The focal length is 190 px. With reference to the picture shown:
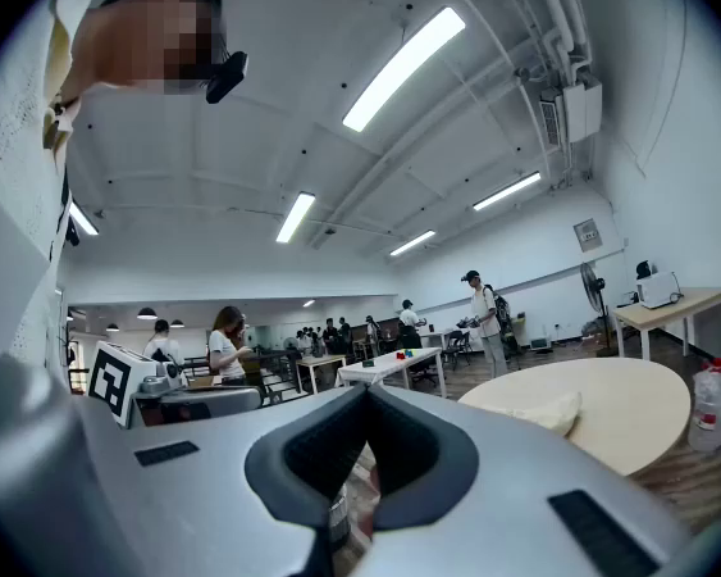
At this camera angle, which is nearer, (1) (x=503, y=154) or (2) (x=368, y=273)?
(1) (x=503, y=154)

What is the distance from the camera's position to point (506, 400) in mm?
751

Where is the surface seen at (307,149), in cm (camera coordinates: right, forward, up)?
(-86.6, 271.7, 228.7)

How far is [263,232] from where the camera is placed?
458.2 centimetres

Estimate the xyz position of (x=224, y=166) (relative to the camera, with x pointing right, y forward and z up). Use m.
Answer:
(-2.373, 2.635, 2.145)

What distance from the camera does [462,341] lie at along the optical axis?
5271 mm

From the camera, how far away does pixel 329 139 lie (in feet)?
8.51

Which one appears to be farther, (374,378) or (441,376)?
(441,376)

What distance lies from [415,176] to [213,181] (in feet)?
12.73

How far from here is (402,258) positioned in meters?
7.13

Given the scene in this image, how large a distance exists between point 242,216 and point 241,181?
3.325 feet

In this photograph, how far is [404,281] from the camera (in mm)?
7233

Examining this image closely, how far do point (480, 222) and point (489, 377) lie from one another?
162.75 inches

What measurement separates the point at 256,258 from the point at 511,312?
22.144 feet

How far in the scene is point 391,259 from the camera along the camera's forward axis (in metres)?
7.28

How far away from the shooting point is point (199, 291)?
345.1 cm

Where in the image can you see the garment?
(555, 410)

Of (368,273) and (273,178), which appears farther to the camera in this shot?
(368,273)
